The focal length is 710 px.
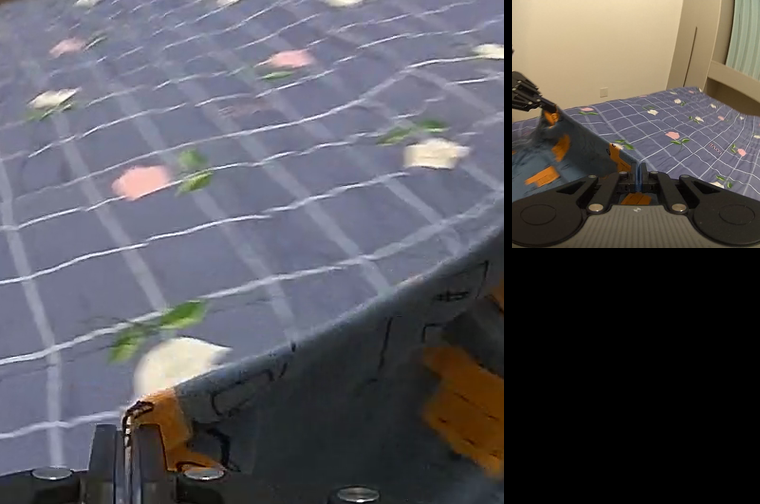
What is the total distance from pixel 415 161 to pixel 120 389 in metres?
0.307

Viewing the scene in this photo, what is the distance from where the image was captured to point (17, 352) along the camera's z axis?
14.98 inches

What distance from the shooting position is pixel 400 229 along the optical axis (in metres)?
0.470

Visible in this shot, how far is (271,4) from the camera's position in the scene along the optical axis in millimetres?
897

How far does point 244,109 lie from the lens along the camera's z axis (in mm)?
652

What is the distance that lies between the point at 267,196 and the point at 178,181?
7.2 centimetres

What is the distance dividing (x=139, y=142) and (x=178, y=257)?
185 millimetres

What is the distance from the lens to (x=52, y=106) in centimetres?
68.6

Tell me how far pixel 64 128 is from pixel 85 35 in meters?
0.328

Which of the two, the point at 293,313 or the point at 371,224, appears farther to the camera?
the point at 371,224

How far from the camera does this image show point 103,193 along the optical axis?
1.734 feet

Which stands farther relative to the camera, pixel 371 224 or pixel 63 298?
pixel 371 224

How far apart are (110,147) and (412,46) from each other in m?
0.350

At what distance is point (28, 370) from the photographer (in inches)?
14.42

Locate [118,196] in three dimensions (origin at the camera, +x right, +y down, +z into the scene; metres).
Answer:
(-0.098, -0.042, 0.522)

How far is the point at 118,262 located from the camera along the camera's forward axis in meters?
0.449

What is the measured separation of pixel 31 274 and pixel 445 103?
0.381 metres

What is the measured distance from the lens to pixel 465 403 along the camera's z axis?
32.5 cm

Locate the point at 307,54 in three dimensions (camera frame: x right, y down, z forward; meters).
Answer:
(0.065, -0.215, 0.758)

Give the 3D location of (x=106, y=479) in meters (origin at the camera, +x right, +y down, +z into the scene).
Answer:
(-0.024, 0.039, 0.116)
